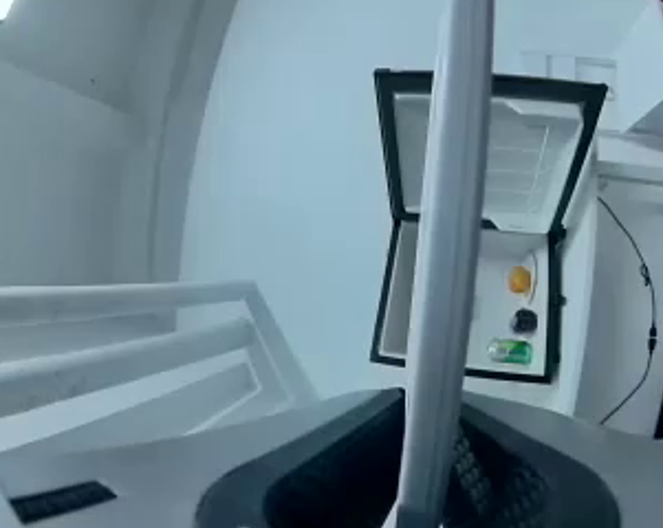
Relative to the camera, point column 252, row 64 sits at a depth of 1.70 metres.
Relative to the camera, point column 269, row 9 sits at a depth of 1.69 metres.
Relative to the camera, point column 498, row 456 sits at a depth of 0.07 metres.
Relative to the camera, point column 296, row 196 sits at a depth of 1.56 metres.
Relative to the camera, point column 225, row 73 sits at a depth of 1.77 metres.
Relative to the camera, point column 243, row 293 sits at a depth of 1.62 metres.
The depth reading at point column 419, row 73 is 0.55 metres.
